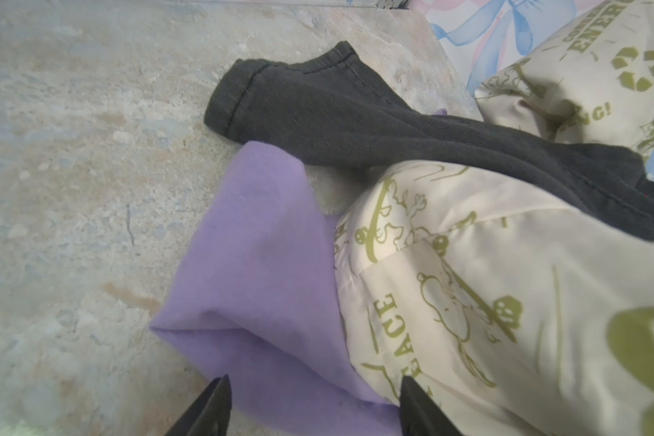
Relative to the hand, does the lilac cloth located at <248, 316> fall on the left or right?
Left.

how far ahead along the gripper direction is the dark charcoal garment located at <321, 108>
Answer in inches.
4.5 in.

How do I reposition the tool tip sideways and up or down so it's aimed at the dark charcoal garment located at <321, 108> (inches)?
0.2 in right, 3.3 in up.

In gripper-forward terms, how far away is the lilac cloth located at <248, 316> from the tips (inches)?
0.7 in.

The lilac cloth located at <248, 316> relative to the end effector axis, up/down, as seen from the wrist camera (inches)?
0.7 in up.

